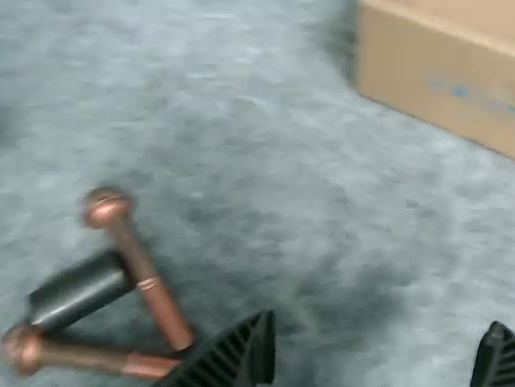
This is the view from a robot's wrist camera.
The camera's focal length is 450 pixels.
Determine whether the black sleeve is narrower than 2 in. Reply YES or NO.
YES
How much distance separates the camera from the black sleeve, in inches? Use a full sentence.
From the viewpoint of this photo, the black sleeve is 6 in away.
